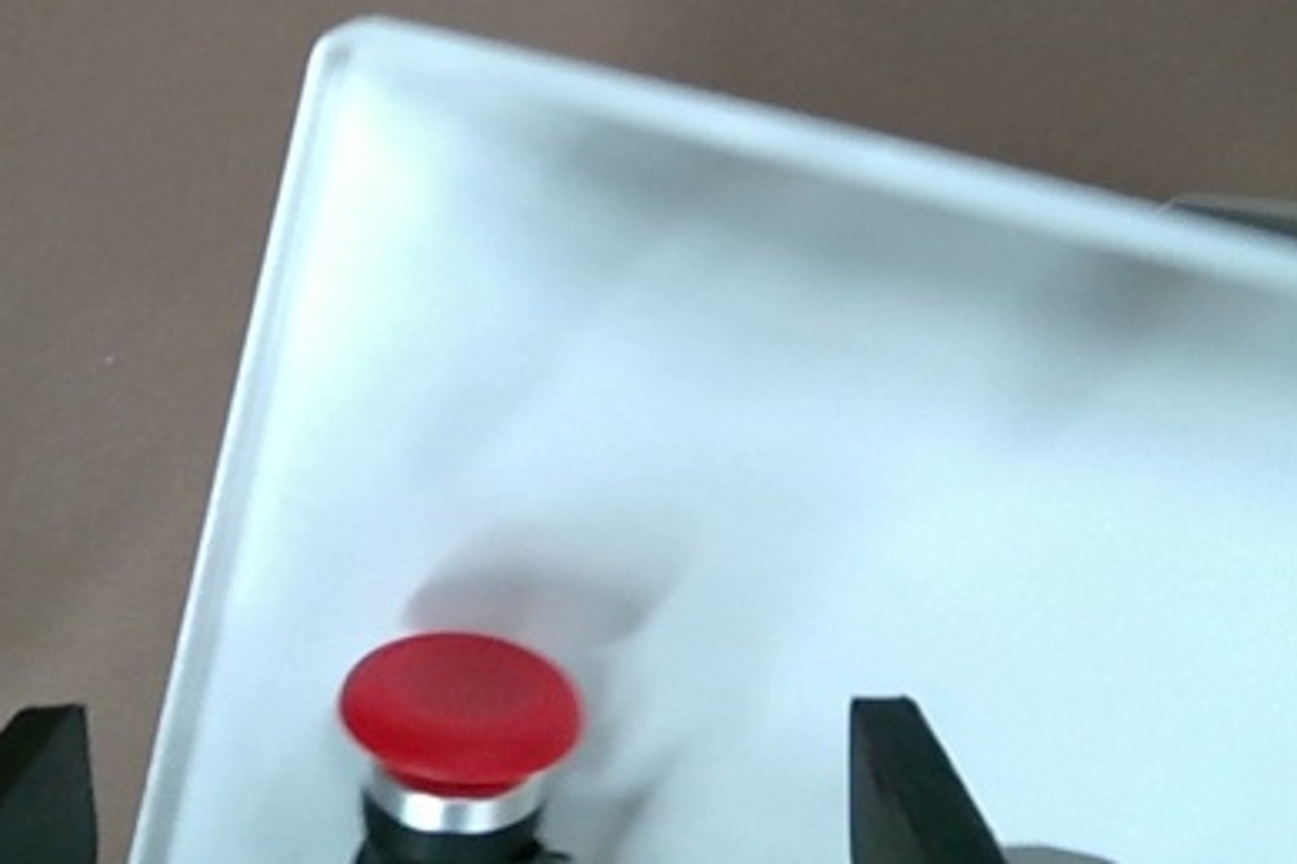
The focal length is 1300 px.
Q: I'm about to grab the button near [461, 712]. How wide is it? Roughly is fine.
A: 4 centimetres
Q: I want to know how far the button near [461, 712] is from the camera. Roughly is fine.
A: 20 centimetres
